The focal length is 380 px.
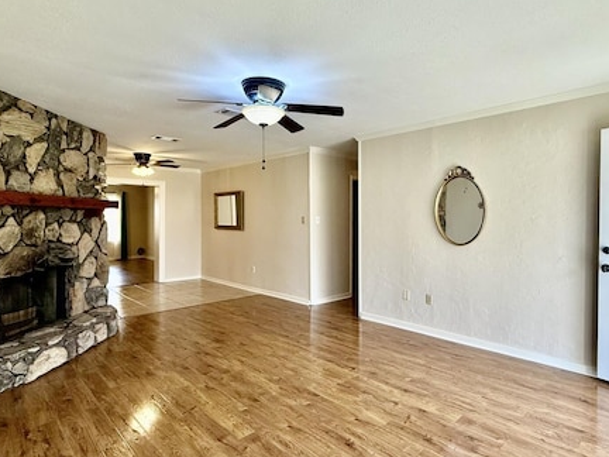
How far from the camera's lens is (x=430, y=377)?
120 inches

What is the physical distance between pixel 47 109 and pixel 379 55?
318cm

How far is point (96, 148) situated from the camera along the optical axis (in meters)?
4.44

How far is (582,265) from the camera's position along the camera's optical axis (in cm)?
304

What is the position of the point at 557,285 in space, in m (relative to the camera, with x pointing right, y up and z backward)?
(2.21, -0.49, -3.19)

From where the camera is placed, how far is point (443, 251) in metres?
4.02

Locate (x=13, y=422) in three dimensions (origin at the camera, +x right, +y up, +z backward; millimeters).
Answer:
(-1812, -1209, -2456)

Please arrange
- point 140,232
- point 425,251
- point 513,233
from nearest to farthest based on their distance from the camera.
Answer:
point 513,233 → point 425,251 → point 140,232

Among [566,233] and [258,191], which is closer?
[566,233]

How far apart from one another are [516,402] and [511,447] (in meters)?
0.60

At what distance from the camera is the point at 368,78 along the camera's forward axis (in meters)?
2.78

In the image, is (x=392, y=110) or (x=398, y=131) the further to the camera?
(x=398, y=131)

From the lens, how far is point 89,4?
1858 millimetres

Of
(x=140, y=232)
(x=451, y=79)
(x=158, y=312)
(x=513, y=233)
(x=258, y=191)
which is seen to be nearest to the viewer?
(x=451, y=79)

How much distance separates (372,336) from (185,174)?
5353mm

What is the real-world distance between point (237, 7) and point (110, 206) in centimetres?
321

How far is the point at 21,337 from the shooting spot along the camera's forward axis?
3.36m

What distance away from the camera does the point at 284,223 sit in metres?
6.08

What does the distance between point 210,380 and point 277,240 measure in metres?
3.32

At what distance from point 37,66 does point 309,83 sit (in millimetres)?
1890

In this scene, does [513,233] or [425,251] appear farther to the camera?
[425,251]

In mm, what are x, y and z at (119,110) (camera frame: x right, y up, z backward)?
(-1755, 1126, -3640)

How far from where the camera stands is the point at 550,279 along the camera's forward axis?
323cm
